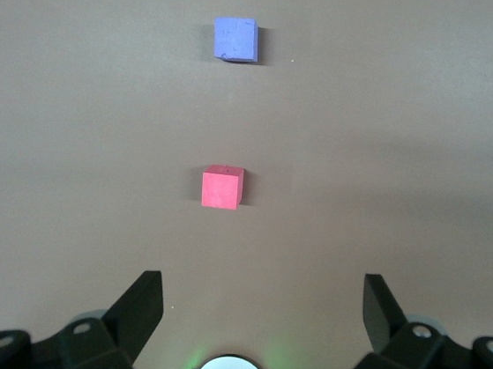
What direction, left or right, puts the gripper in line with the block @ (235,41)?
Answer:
left
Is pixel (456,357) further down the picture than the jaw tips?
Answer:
yes
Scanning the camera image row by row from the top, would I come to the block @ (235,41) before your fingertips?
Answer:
yes
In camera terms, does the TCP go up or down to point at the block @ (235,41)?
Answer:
up
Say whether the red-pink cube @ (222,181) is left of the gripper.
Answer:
yes
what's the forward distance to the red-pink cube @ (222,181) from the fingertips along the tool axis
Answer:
40.6 cm
